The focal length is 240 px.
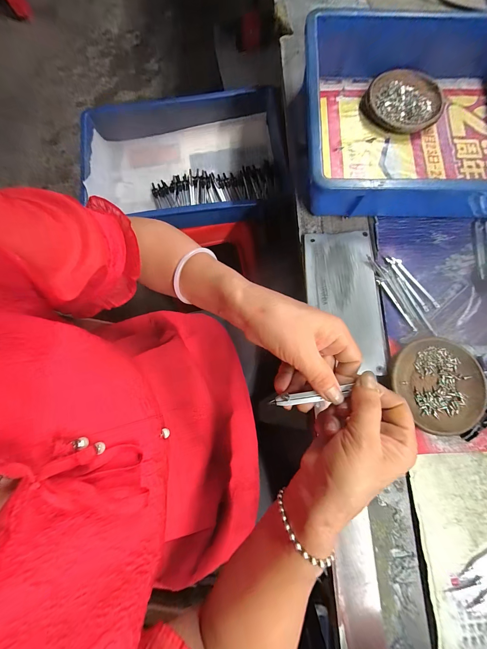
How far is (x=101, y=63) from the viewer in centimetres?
112.1

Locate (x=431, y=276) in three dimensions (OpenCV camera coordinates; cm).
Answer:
(26.5, -6.7, 34.4)

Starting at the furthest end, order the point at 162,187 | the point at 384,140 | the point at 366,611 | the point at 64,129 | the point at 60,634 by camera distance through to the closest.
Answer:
the point at 64,129 → the point at 162,187 → the point at 384,140 → the point at 366,611 → the point at 60,634

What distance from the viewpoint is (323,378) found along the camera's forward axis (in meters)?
0.21

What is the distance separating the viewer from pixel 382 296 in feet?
1.11

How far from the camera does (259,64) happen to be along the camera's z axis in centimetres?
114.3

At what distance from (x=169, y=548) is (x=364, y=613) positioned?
224 mm

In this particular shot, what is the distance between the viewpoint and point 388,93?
38.3cm

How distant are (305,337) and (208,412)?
8.51 inches

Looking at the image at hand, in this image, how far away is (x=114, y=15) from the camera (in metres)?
1.11

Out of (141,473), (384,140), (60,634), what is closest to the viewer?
(60,634)

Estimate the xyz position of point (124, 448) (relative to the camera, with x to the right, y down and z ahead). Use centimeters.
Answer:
(-11.1, 11.5, 22.8)

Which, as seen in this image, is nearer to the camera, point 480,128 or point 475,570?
point 475,570

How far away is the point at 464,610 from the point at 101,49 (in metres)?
2.19

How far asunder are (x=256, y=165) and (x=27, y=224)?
1.647ft

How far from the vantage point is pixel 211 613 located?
0.23 m

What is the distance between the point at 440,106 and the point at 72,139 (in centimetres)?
139.9

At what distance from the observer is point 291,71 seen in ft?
1.35

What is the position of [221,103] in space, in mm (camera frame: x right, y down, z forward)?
(-48, -484, 536)

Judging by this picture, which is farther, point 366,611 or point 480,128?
point 480,128

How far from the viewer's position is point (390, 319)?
0.33 metres

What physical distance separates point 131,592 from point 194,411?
175 mm

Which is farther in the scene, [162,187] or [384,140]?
[162,187]
